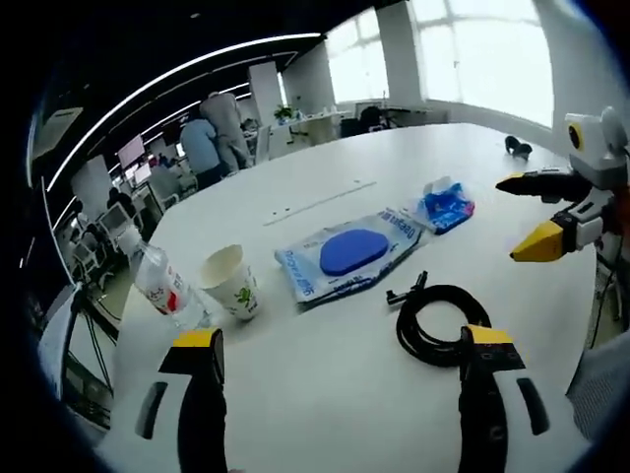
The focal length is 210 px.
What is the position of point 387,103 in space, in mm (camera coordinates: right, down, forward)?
(796, -2127, 2618)

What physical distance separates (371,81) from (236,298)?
3745mm

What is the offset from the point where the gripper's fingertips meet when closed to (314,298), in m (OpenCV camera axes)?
(-0.024, 0.019, 0.129)

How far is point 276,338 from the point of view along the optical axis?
22.7 centimetres

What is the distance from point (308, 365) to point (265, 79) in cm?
609.8

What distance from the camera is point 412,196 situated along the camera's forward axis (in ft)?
1.413

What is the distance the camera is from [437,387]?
15.0 centimetres

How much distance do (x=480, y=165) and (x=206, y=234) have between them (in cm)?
86.6

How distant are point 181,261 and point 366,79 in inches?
148.53

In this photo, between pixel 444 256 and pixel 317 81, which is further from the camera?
pixel 317 81

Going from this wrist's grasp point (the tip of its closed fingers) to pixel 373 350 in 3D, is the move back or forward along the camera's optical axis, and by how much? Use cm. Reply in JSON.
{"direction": "forward", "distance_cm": 7.5}

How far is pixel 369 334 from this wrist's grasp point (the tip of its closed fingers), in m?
0.112

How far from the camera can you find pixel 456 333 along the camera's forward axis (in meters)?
0.189

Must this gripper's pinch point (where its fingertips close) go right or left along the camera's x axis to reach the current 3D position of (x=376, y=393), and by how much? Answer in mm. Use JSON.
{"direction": "right", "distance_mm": 42}

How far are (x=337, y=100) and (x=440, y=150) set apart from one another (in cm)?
399.5

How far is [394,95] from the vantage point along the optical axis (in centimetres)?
241.4

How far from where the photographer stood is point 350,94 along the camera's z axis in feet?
10.617

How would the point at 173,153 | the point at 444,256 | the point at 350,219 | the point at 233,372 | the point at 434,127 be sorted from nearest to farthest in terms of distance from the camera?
the point at 233,372
the point at 444,256
the point at 350,219
the point at 434,127
the point at 173,153

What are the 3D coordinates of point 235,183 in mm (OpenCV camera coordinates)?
(-399, -236, 745)

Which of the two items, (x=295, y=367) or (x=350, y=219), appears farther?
(x=350, y=219)

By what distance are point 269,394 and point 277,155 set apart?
104.87 inches

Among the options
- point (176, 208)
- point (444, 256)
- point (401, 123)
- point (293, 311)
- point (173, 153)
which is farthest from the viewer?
point (173, 153)

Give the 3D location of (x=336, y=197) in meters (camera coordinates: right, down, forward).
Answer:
(0.002, -0.105, 0.479)

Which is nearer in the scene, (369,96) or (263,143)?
(263,143)

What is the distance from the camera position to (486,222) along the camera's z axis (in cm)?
32.3

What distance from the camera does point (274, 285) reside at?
298 mm

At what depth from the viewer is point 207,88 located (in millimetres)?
3495
